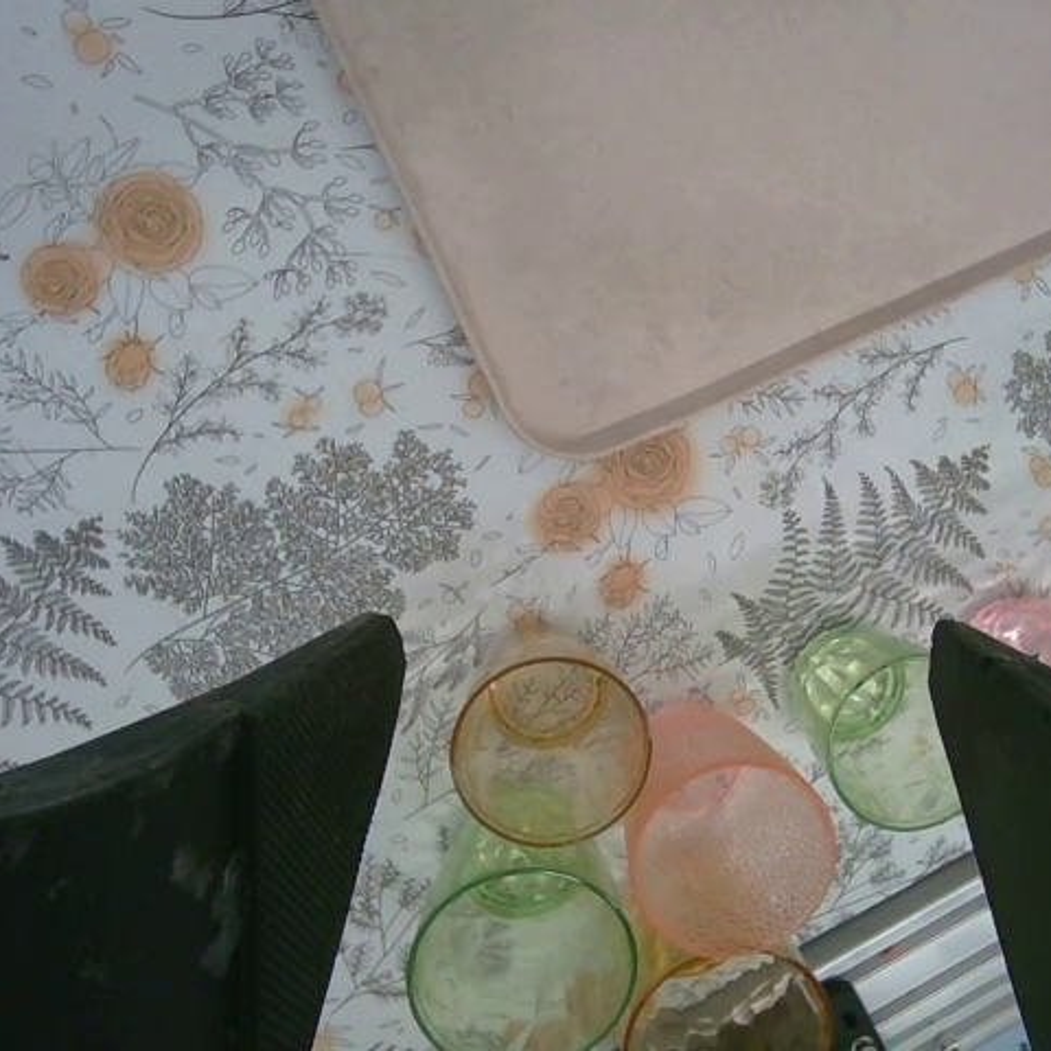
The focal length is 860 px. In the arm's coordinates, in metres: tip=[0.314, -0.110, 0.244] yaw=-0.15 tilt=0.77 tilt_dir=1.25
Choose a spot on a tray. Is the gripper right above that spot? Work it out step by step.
Tray: pixel (671, 198)
Where the gripper would land: (585, 511)
Error right in the image ≈ 0.039 m
Error up in the image ≈ 0.133 m
Image right, in the arm's axes = (cos(yaw), sin(yaw)) = (cos(-0.15), sin(-0.15)) = (0.989, -0.149)
Image up, in the arm's axes = (-sin(yaw), cos(yaw)) = (0.149, 0.989)
Move = error right × image right + error up × image up = 0.039 × (0.989, -0.149) + 0.133 × (0.149, 0.989) = (0.058, 0.126) m
New position = tip + move = (0.314, -0.110) + (0.058, 0.126) = (0.372, 0.016) m
Distance to move = √(0.058² + 0.126²) = 0.139 m
Lined up (within 0.02 m)? 0.139 ≥ 0.02, so no
